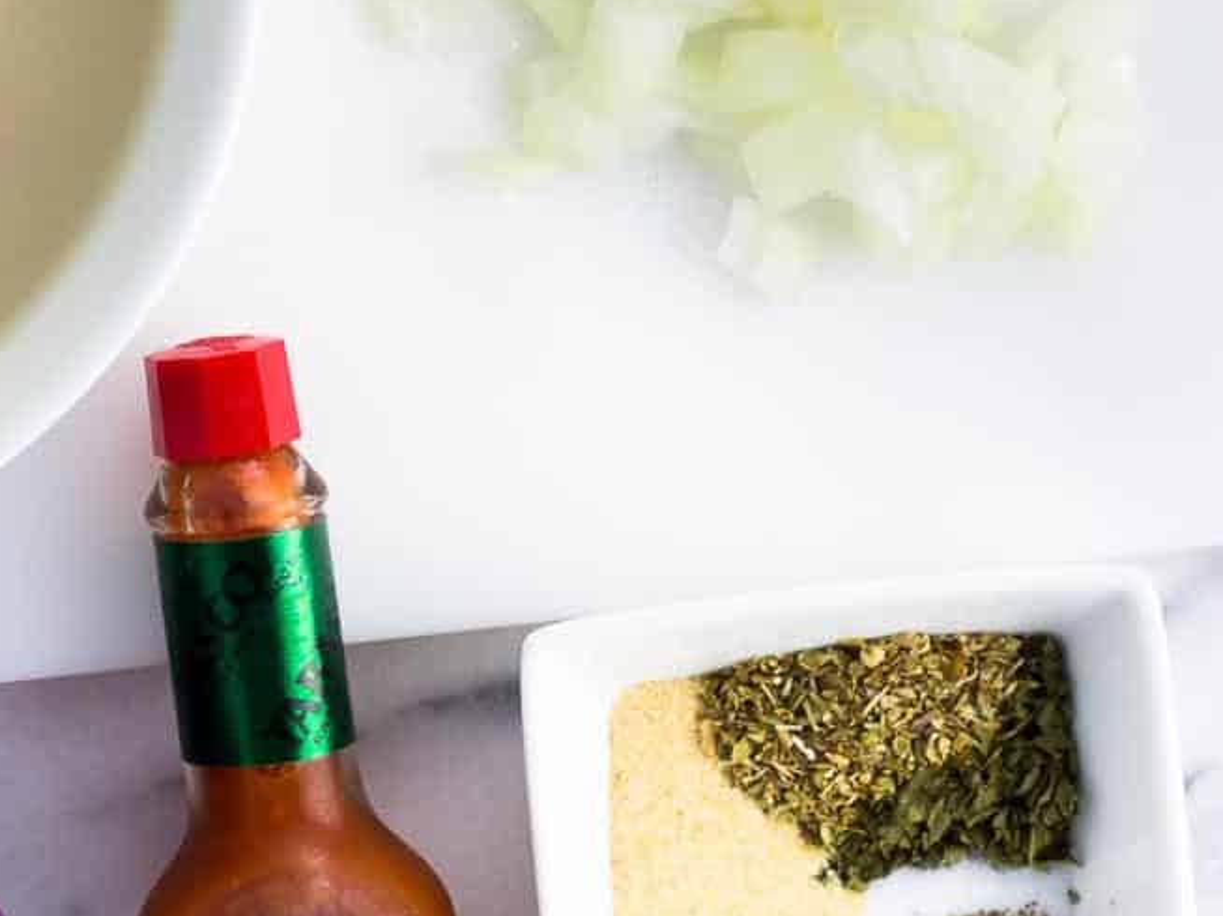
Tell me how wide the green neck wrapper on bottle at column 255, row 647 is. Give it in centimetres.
About 1.9 centimetres
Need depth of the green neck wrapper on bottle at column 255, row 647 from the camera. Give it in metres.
About 0.524 metres
